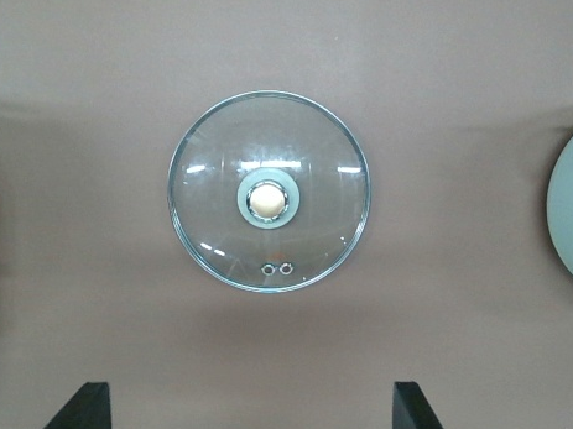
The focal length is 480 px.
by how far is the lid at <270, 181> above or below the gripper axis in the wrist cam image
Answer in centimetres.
6.4 centimetres up
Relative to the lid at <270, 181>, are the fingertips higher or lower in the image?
lower
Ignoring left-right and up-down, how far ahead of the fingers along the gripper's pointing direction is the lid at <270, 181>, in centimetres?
37.2 centimetres
